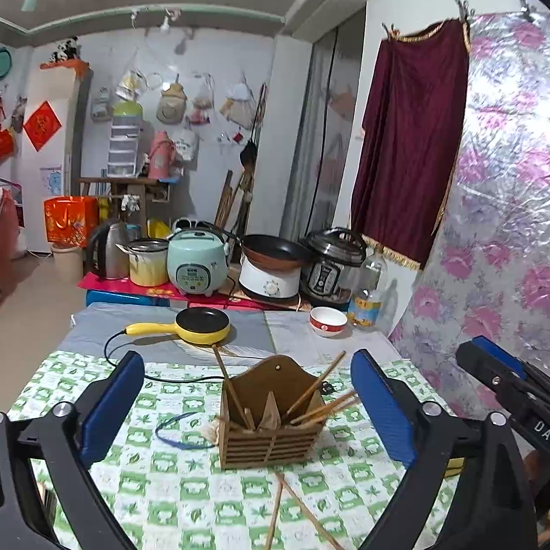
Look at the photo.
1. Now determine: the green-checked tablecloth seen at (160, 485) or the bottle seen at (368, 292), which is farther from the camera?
bottle
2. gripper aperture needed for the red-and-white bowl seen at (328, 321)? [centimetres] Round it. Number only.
12
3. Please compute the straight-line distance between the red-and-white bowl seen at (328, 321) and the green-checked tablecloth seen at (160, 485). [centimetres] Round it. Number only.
64
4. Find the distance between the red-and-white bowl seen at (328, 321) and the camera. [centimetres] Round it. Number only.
78
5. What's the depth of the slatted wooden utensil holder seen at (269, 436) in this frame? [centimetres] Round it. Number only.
33
